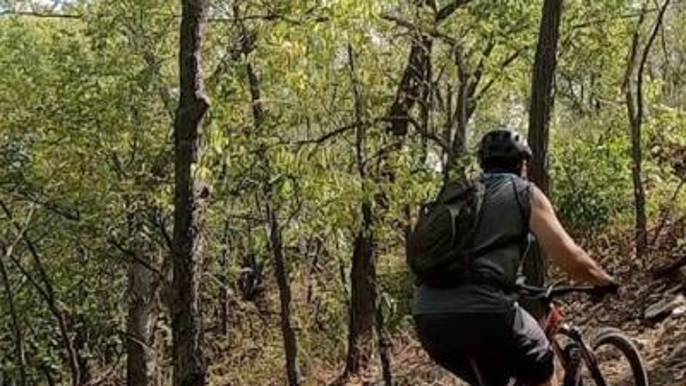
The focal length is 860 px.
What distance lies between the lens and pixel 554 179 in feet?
53.6

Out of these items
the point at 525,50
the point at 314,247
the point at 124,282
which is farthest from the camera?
the point at 124,282

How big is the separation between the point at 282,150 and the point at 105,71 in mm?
8148

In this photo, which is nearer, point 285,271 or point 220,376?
point 285,271

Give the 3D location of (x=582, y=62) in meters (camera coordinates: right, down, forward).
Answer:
(4.02, -2.19, 13.88)

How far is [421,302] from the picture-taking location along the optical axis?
13.4ft

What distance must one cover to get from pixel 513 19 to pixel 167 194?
213 inches

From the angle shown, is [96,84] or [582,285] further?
[96,84]

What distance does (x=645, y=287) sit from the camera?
431 inches

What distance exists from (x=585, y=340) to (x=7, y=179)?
458 inches

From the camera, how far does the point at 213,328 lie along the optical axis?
73.8ft

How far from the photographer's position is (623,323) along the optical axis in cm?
997

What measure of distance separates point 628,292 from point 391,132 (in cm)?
468

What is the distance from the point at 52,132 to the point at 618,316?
917cm

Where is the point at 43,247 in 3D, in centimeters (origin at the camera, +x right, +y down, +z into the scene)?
(-584, 104, 1856)

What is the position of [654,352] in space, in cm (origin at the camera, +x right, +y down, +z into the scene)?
(294, 152, 785)

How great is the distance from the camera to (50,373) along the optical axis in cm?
2763

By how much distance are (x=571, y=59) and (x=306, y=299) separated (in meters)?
7.85

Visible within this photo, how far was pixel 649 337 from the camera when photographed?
28.2 feet

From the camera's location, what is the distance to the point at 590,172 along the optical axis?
1592cm

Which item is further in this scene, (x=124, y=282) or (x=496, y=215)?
(x=124, y=282)

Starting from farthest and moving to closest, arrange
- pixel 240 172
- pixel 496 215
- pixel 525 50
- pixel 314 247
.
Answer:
pixel 314 247, pixel 525 50, pixel 240 172, pixel 496 215

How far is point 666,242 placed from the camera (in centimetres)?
1274
